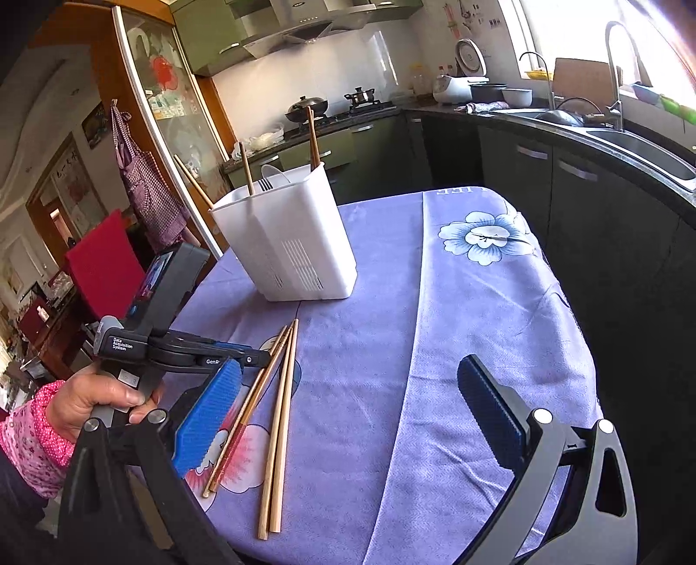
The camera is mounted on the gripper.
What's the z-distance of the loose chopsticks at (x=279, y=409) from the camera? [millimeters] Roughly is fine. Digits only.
232
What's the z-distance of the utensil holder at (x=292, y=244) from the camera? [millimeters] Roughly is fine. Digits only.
284
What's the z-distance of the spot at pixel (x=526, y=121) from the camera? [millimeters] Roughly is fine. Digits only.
544
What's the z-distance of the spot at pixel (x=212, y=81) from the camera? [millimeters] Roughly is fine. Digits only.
1526
